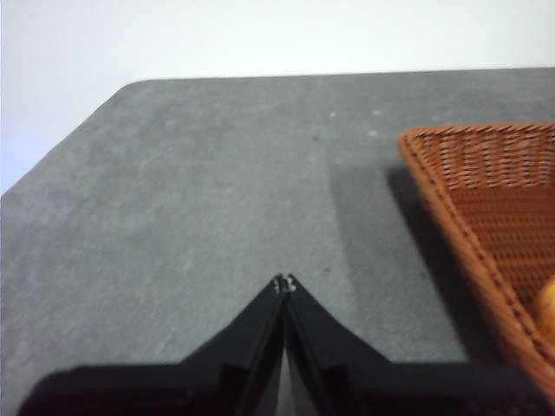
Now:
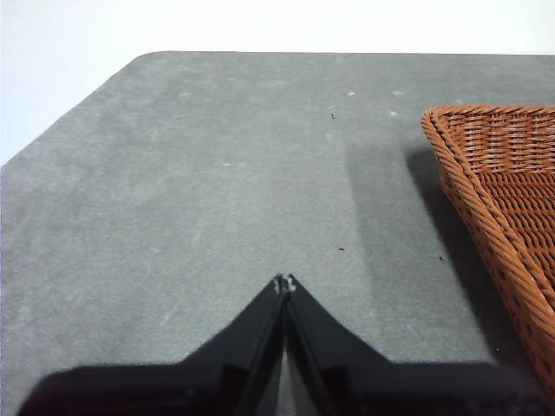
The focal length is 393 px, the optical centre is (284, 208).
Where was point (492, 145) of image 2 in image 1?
[466, 162]
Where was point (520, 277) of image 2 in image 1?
[490, 294]
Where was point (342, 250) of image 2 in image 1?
[327, 270]
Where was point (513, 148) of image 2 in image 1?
[487, 164]
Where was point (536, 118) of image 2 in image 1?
[506, 135]
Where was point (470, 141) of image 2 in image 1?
[445, 160]
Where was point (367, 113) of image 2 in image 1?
[348, 133]
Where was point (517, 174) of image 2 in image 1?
[491, 189]
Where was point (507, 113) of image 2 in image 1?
[479, 132]
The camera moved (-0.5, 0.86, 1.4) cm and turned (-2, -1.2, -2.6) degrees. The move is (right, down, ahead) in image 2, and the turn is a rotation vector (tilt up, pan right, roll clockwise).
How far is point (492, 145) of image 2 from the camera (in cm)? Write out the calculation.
Same point in image 1: (466, 162)
Lens distortion: small
Corrected for the turn = (466, 162) rotated by (2, 1.2, 2.6) degrees = (479, 156)
Parallax in x = 479 - 492 = -13 px
Pixels from centre = 479 - 284 = 195 px
Depth = (focal length × move right - pixels from centre × move ahead) / parallax = (393 × (-0.5) - 195 × 1.4) / (-13) = (-196.5 - 273) / (-13) = -469.5 / (-13) = 36.1 cm
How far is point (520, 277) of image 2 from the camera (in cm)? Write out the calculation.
Same point in image 1: (490, 294)
Lens distortion: small
Corrected for the turn = (490, 294) rotated by (2, 1.2, 2.6) degrees = (495, 290)
Parallax in x = 495 - 520 = -25 px
Pixels from centre = 495 - 284 = 211 px
Depth = (focal length × move right - pixels from centre × move ahead) / parallax = (393 × (-0.5) - 211 × 1.4) / (-25) = (-196.5 - 295.4) / (-25) = -491.9 / (-25) = 19.7 cm
